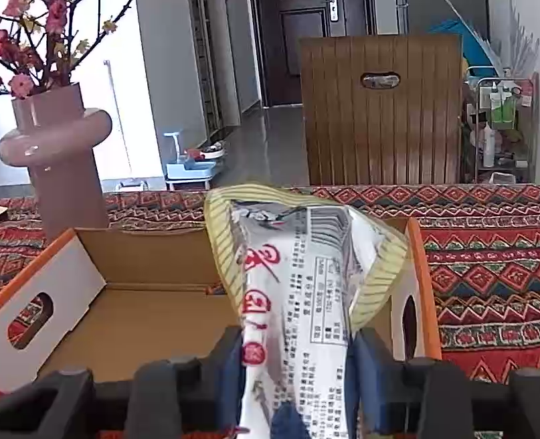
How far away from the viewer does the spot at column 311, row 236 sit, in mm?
155 mm from the camera.

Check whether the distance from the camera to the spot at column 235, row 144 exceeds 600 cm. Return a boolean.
False

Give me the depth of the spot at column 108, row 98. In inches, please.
Looks like 112.2 in.

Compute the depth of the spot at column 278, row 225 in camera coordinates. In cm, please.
That's 15.7 cm.

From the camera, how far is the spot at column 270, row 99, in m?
The depth is 4.848 m.

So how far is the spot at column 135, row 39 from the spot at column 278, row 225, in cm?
They're about 282.7 cm apart.

